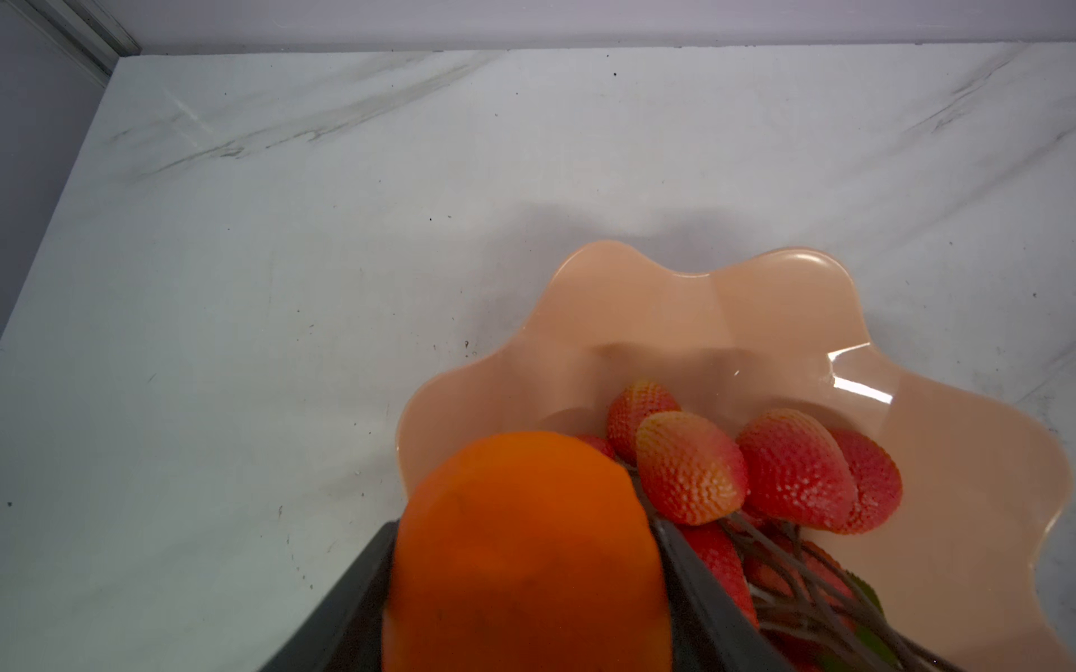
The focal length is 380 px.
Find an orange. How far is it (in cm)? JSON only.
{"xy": [524, 553], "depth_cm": 7.3}
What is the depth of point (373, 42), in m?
0.311
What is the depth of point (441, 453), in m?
0.152
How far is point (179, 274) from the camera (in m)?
0.246
